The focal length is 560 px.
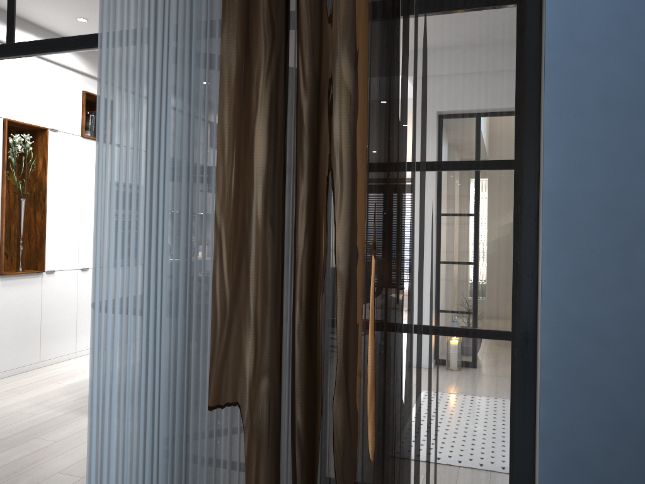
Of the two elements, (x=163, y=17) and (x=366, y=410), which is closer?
(x=366, y=410)

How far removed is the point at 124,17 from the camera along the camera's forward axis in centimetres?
181

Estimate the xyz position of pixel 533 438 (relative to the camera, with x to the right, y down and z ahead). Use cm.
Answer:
(62, 62, 164)

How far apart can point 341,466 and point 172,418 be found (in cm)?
57

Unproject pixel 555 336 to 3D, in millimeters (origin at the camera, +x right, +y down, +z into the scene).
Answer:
(728, 339, 1741)

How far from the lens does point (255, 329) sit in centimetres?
152

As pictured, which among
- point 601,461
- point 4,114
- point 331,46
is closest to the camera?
point 331,46

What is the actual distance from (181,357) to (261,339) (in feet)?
1.11

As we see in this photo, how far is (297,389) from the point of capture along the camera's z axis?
1.55m

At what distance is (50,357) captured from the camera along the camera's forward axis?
569 centimetres

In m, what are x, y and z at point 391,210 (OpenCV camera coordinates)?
(0.19, -0.04, 1.52)

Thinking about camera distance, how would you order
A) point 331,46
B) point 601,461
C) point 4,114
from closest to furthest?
point 331,46, point 601,461, point 4,114

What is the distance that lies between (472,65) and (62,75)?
525 centimetres

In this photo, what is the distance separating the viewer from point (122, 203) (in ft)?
5.93

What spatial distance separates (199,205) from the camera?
1.70 metres

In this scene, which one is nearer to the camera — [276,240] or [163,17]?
[276,240]

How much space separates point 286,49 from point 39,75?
490 centimetres

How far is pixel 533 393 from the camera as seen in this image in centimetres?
164

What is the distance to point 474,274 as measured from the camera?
171cm

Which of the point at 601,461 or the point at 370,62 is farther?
the point at 601,461

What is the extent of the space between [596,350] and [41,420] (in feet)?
12.6

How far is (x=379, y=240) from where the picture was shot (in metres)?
1.53

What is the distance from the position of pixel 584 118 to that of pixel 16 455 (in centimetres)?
361
